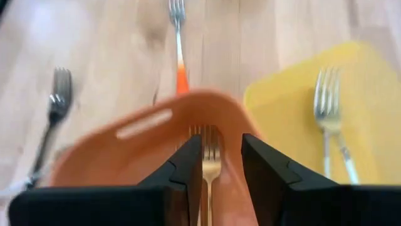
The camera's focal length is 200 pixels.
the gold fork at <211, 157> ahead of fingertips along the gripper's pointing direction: 7.4 cm
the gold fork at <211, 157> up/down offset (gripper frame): down: 5.3 cm
